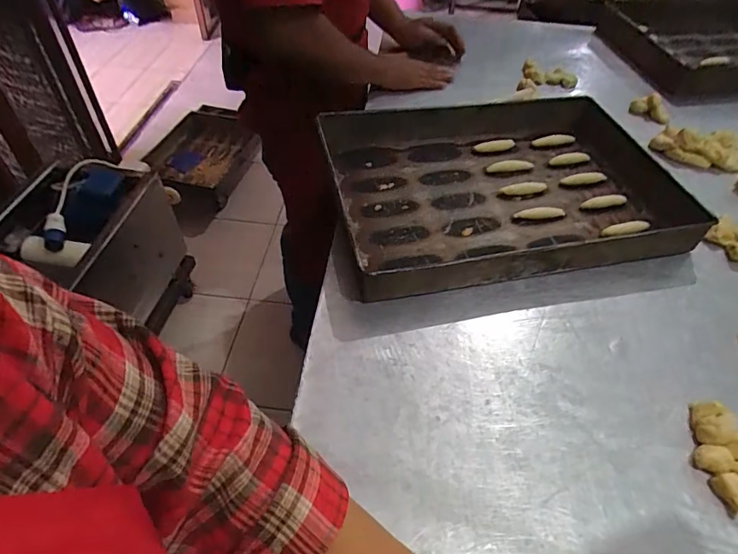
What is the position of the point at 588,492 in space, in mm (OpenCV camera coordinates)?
(214, 210, 453)

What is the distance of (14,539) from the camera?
0.176 m

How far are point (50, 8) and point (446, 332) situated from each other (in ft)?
6.729

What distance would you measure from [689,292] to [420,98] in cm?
65.0

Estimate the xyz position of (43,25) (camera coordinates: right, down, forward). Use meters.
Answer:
(-1.181, -0.913, 1.796)

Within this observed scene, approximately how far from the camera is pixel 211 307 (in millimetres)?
1766

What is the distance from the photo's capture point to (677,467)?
47.8 centimetres

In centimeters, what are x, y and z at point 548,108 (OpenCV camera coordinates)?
(34.6, -32.3, 92.1)

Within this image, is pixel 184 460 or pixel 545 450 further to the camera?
pixel 545 450

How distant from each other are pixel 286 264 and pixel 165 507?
4.205ft

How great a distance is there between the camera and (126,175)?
4.747ft

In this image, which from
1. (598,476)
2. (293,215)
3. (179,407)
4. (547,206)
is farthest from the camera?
(293,215)

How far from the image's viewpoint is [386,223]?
718mm

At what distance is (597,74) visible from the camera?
119.8 centimetres

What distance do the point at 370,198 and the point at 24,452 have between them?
2.034 ft

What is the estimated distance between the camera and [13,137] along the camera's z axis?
1465 millimetres

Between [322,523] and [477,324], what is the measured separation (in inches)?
13.14

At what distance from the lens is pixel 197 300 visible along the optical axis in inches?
69.59

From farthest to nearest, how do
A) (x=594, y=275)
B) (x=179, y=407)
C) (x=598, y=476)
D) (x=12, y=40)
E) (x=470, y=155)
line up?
(x=12, y=40) → (x=470, y=155) → (x=594, y=275) → (x=598, y=476) → (x=179, y=407)

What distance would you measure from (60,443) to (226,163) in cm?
207.1

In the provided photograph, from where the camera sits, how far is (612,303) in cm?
63.1

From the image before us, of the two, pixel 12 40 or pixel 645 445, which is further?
pixel 12 40

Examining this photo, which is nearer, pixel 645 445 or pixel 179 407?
pixel 179 407
